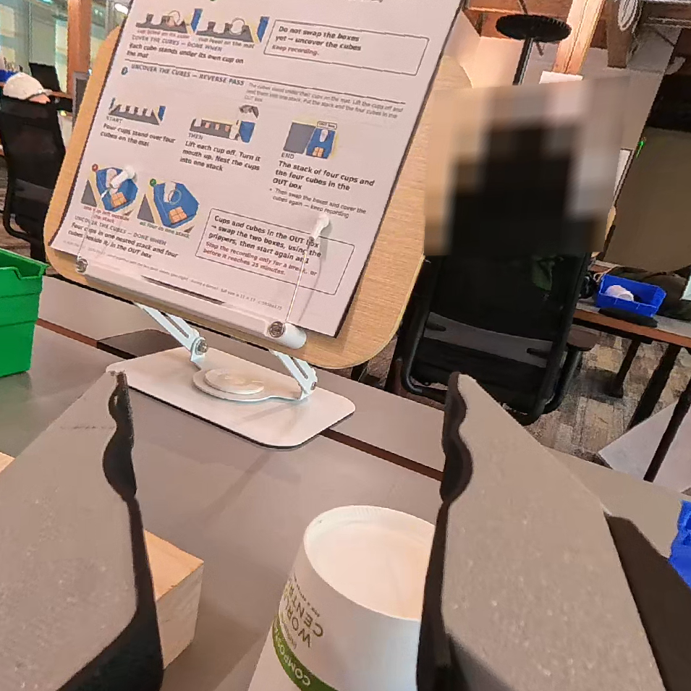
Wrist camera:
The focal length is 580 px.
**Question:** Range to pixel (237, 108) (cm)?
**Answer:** 49.3 cm

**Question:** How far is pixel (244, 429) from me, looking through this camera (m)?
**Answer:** 0.504 m

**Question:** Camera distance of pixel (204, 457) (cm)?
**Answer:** 44.9 cm

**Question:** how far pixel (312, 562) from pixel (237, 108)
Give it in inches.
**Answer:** 16.2 in

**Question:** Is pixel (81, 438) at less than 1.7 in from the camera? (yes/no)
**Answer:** no

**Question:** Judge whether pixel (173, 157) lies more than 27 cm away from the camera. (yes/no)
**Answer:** yes

